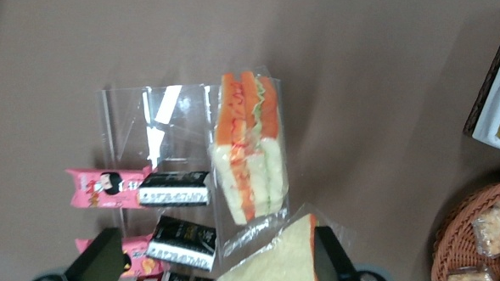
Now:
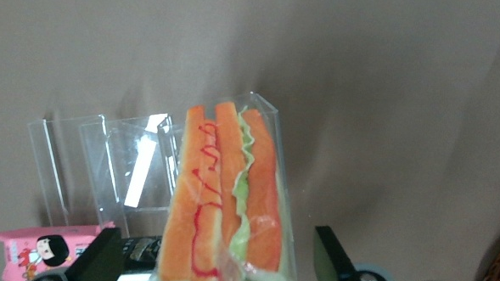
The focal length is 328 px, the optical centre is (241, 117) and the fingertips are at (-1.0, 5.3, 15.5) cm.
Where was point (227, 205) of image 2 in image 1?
[248, 118]
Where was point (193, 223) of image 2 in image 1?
[231, 124]
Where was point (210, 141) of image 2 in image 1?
[238, 91]
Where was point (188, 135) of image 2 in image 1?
[224, 87]
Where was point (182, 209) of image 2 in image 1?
[226, 118]
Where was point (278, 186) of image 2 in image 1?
[277, 113]
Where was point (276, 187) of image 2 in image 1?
[276, 112]
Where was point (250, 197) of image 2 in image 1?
[262, 115]
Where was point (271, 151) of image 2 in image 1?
[274, 95]
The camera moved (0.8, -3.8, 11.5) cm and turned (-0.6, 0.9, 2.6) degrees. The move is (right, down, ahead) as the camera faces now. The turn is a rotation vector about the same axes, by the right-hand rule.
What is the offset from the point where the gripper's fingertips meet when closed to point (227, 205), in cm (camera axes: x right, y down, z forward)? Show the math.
Match in image 1: (248, 118)
Lens distortion: small
With the camera's turn undone = (248, 118) rotated by (0.6, -0.9, -2.6) degrees = (243, 114)
Parallax in y = 114 - 205 = -91 px
Pixels from centre = 114 - 117 = -3 px
Depth = (focal length * move down - pixels from centre * move ahead) / parallax = (328 * (-3.8) - (-3) * 11.5) / (-91) = (-1246.4 - (-34.5)) / (-91) = -1211.9 / (-91) = 13.3 cm
Right of the camera = (x - centre x) * depth / focal length = (227 - 241) * 13.3 / 328 = -0.6 cm
Down from the camera = (y - centre y) * depth / focal length = (205 - 117) * 13.3 / 328 = 3.6 cm
From the fingertips = (right, down, depth) - fingertips = (-0.6, 3.6, 13.3) - (-1.0, 5.3, 15.5) = (0.4, -1.7, -2.2) cm
Between the fingers? no
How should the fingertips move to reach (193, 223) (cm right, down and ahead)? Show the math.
Match in image 1: (231, 124)
Lens distortion: small
With the camera's turn undone = (231, 124) rotated by (0.6, -0.9, -2.6) degrees = (226, 121)
Parallax in y = 121 - 223 = -102 px
Pixels from centre = 121 - 117 = 4 px
Depth = (focal length * move down - pixels from centre * move ahead) / parallax = (328 * (-3.8) - 4 * 11.5) / (-102) = (-1246.4 - 46) / (-102) = -1292.4 / (-102) = 12.7 cm
Right of the camera = (x - centre x) * depth / focal length = (193 - 241) * 12.7 / 328 = -1.9 cm
Down from the camera = (y - centre y) * depth / focal length = (223 - 117) * 12.7 / 328 = 4.1 cm
From the fingertips = (right, down, depth) - fingertips = (-1.9, 4.1, 12.7) - (-1.0, 5.3, 15.5) = (-0.9, -1.2, -2.8) cm
Between the fingers? maybe
